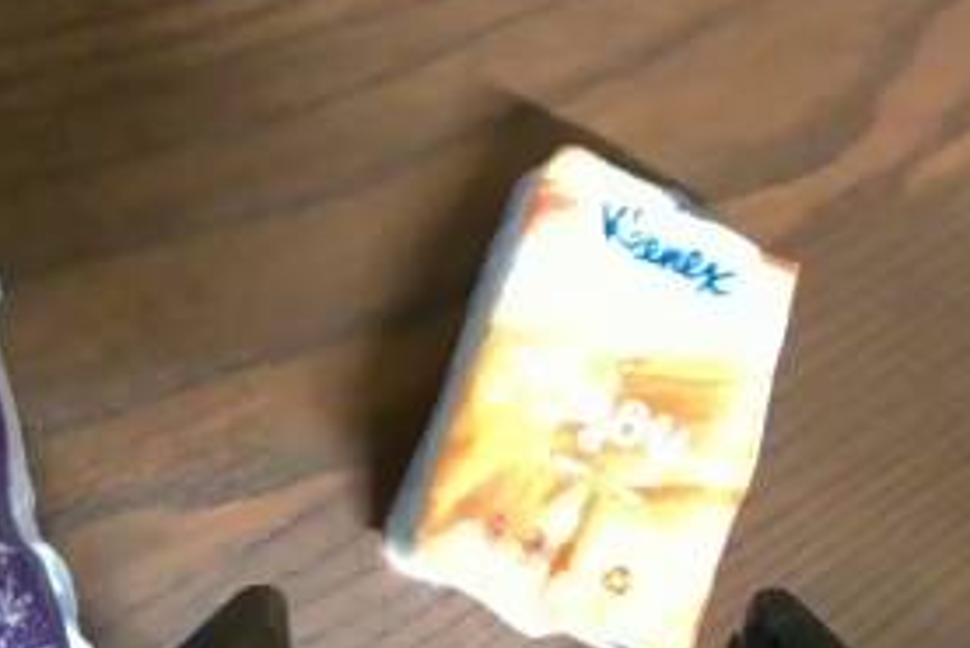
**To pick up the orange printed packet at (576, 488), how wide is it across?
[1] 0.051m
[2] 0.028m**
[1]

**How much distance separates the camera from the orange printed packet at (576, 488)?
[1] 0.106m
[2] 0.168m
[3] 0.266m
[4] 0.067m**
[2]

